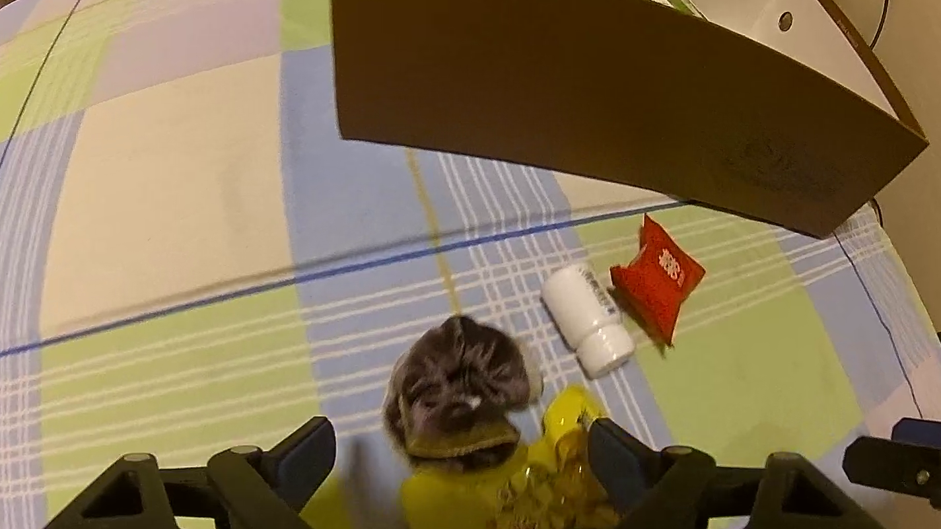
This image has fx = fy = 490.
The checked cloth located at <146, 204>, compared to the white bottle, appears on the left side in the image.
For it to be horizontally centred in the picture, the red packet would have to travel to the left.
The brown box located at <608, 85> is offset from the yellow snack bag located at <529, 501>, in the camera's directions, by 43 millimetres to the right, 179 millimetres up and 29 millimetres forward.
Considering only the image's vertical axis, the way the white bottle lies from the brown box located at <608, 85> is down.
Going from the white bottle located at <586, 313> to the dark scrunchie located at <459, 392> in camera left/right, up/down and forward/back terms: 54 millimetres to the left, 28 millimetres down and 34 millimetres back.
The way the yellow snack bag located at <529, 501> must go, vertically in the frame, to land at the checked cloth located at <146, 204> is up.
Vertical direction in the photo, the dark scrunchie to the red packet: up.
